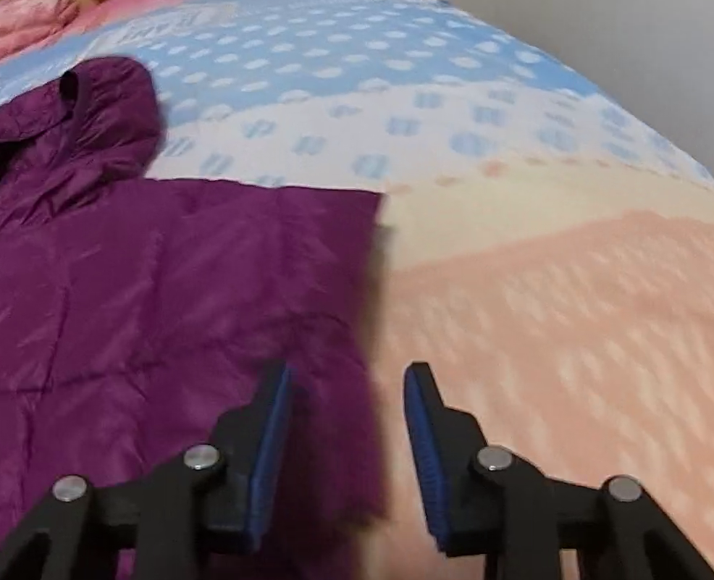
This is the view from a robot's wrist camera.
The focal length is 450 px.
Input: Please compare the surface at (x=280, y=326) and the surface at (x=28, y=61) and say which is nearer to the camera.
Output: The closer one is the surface at (x=280, y=326).
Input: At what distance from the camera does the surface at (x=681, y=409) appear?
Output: 15.0 cm, roughly.
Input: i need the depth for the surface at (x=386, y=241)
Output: 23.6 cm from the camera.
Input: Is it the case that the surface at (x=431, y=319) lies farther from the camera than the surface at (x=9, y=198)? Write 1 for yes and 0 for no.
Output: 0
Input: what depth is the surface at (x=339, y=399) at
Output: About 14.9 cm.
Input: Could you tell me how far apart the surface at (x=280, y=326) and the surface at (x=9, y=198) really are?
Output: Around 29.9 cm, point to point.
